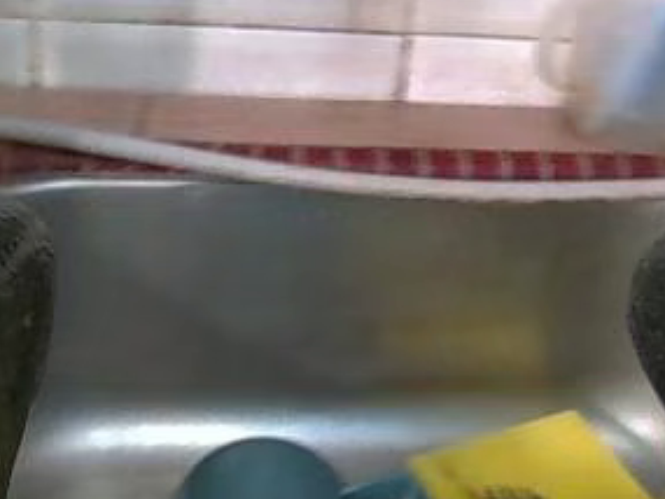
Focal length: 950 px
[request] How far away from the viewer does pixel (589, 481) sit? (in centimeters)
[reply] About 44.6 cm from the camera.
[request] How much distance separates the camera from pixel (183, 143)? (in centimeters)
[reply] Approximately 42.9 cm.
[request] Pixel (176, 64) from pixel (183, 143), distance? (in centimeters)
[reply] Best guess: 6.8 cm.
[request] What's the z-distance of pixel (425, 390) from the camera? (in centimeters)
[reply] Roughly 47.7 cm from the viewpoint.
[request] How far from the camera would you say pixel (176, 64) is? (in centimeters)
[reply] About 47.6 cm.
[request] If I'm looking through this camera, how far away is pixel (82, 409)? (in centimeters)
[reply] The camera is 44.5 cm from pixel (82, 409).
